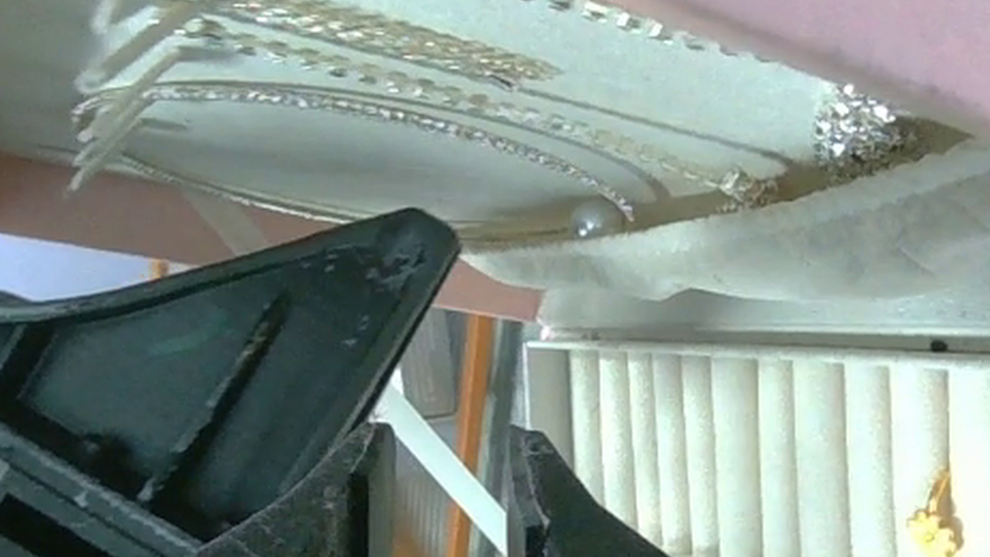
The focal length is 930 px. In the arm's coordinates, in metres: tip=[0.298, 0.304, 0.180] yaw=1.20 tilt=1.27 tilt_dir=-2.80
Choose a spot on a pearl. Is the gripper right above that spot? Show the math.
Pearl: at (598, 219)
Going straight down, the gripper lands at: (904, 415)
Gap right in the picture ≈ -0.031 m
Gap up in the picture ≈ 0.041 m
Picture right, in the arm's axes = (cos(yaw), sin(yaw)) = (cos(1.20), sin(1.20)) = (0.362, 0.932)
Picture up, in the arm's axes = (-sin(yaw), cos(yaw)) = (-0.932, 0.362)
Move = gap right × picture right + gap up × picture up = -0.031 × (0.362, 0.932) + 0.041 × (-0.932, 0.362) = (-0.049, -0.014) m
Goal = tip + move = (0.298, 0.304) + (-0.049, -0.014) = (0.249, 0.290) m
Distance to move = √((-0.049)² + (-0.014)²) = 0.051 m
Lined up (within 0.02 m)? 0.051 ≥ 0.02, so no
